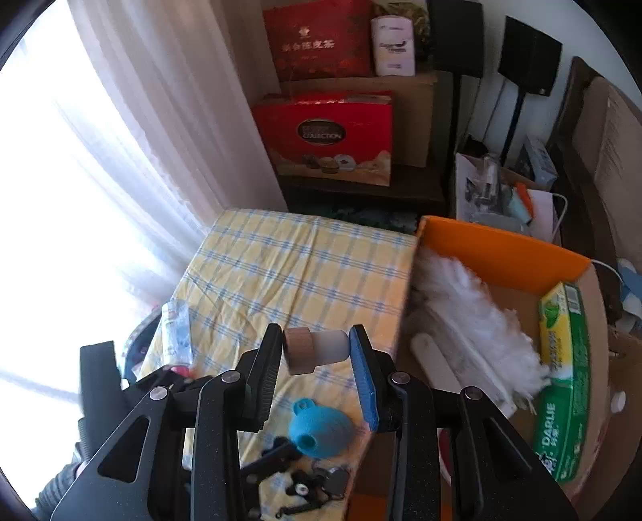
Q: The wood-topped white stopper at pixel (315, 350) further away than point (242, 259)?
A: nope
Q: Distance between the wood-topped white stopper at pixel (315, 350) and point (187, 135) please
Report lengths in inches.
A: 14.5
Q: Let me know whether point (296, 402) is farther from the camera than 20 inches.
A: nope
Q: What is the distance between the camera and point (187, 135) (inches)?
A: 12.1
Q: checking depth order, point (250, 131) or point (225, 355) nearer the camera?
A: point (225, 355)
Q: How far into the scene is point (505, 362), counting from the camera (inches)?
A: 6.6
